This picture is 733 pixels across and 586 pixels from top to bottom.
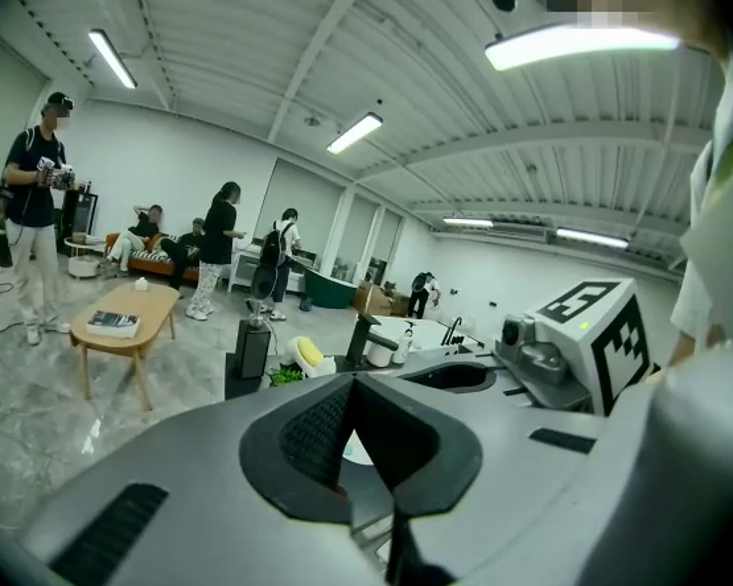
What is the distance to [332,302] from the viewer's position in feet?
12.033

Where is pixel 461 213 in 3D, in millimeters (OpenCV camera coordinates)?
(1948, -1587, 3686)

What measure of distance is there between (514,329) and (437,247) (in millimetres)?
5518

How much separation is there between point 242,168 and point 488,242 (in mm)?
5174

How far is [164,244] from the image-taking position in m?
1.905

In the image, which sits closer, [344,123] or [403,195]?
[344,123]

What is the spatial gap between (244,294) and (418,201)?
403.3 cm

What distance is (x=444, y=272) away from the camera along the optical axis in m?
5.024

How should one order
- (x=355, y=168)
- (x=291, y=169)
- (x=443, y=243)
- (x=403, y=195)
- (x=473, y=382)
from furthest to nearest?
(x=443, y=243), (x=403, y=195), (x=355, y=168), (x=291, y=169), (x=473, y=382)

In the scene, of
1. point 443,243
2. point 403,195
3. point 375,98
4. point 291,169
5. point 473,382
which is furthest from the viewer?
point 443,243

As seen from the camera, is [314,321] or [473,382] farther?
[314,321]

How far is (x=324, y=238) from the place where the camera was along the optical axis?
384.2cm

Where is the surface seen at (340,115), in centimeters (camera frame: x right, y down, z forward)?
(-29.4, -226.8, 197.9)

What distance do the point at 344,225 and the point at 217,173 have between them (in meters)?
2.528

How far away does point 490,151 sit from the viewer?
1696mm

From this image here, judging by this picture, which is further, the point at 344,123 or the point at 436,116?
the point at 344,123

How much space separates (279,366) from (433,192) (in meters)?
3.731

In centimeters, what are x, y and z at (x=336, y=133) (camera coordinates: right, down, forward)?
(-41.2, -237.0, 242.6)

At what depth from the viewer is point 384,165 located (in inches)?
119.15

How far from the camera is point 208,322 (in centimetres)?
173.0

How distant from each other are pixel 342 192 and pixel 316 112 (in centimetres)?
189.6

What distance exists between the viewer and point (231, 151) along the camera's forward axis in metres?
2.387

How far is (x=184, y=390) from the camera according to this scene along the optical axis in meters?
0.910
